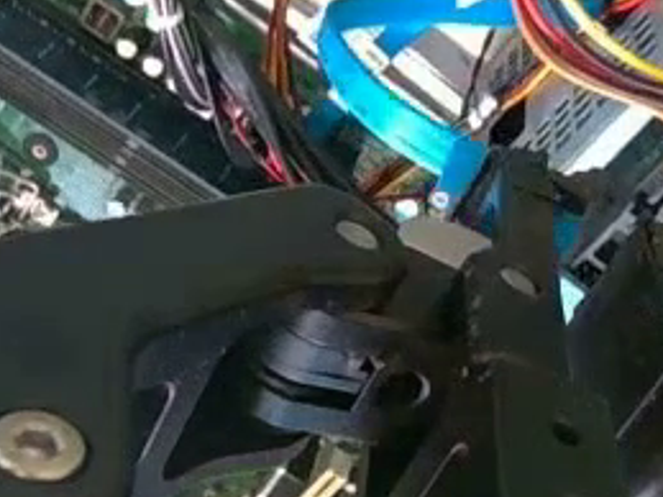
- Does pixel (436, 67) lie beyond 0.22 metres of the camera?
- yes
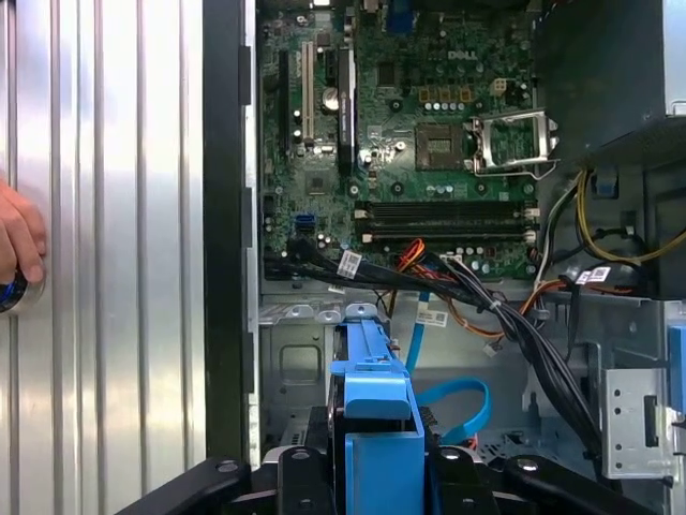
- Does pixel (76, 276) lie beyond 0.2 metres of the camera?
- yes
